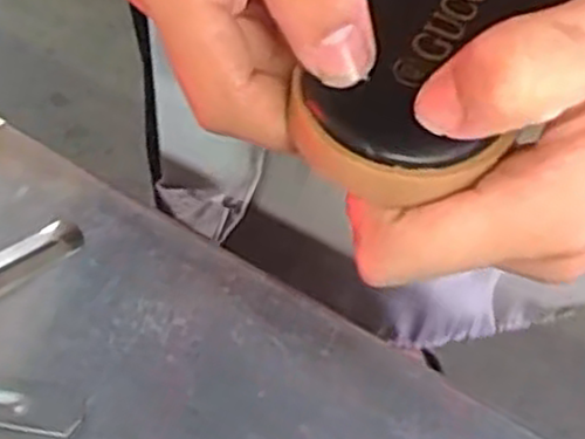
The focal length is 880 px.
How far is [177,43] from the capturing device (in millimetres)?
227

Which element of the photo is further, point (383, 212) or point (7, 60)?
point (7, 60)

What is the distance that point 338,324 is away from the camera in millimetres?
233

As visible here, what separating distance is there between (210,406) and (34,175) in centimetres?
8.7

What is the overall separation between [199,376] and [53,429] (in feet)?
0.12

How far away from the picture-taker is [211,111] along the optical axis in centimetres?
23.1

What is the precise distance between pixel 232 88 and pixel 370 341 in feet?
0.24

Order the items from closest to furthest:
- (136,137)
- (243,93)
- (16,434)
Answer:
1. (16,434)
2. (243,93)
3. (136,137)

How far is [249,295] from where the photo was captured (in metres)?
0.23

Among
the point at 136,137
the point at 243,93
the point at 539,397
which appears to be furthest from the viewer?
the point at 136,137

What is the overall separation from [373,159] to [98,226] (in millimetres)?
79

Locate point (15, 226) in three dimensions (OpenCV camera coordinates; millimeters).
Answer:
(-77, 2, 240)

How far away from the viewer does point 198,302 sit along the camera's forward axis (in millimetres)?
232

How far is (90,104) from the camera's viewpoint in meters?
1.26

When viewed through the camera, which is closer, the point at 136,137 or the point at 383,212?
the point at 383,212

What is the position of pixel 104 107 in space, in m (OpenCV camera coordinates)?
(-0.274, -0.164, 1.257)

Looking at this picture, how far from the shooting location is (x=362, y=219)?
0.724 ft

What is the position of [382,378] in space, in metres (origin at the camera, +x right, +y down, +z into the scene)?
(0.022, 0.040, 0.226)

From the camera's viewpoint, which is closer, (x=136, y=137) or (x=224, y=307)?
(x=224, y=307)

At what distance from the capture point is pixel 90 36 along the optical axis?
4.340 feet

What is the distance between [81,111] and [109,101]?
4.4 cm

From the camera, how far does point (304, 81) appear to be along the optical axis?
0.22 meters
